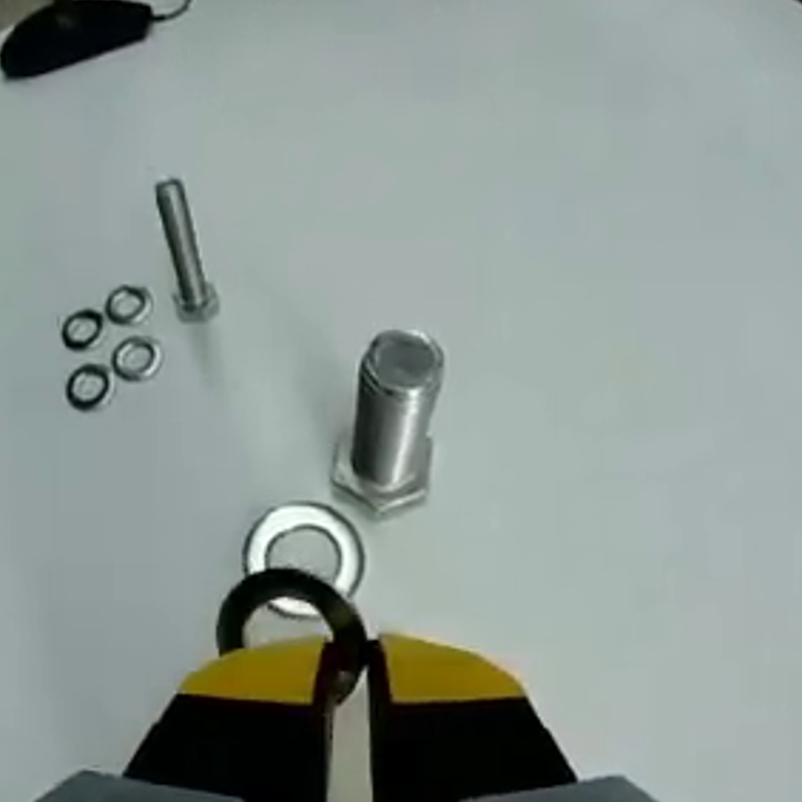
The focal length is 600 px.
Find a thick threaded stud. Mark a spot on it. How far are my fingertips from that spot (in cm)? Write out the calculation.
Where the fingertips would meet: pixel (380, 616), depth: about 12.8 cm
Thick threaded stud: pixel (388, 413), depth: about 14.2 cm
Forward = object depth - fingertip depth = 14.2 - 12.8 = 1.4 cm
Right of the fingertips: about 0.2 cm
Down from the fingertips: about -4.5 cm
Straight-line distance = sqrt(forward^2 + right^2 + down^2) = sqrt(1.4^2 + 0.2^2 + (-4.5)^2) = 4.7 cm
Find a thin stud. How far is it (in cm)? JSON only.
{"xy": [186, 248], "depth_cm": 19.6}
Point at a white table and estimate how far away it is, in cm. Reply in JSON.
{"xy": [743, 263], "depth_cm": 25.3}
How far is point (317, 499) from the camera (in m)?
0.188
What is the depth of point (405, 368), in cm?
13.6
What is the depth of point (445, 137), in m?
0.291
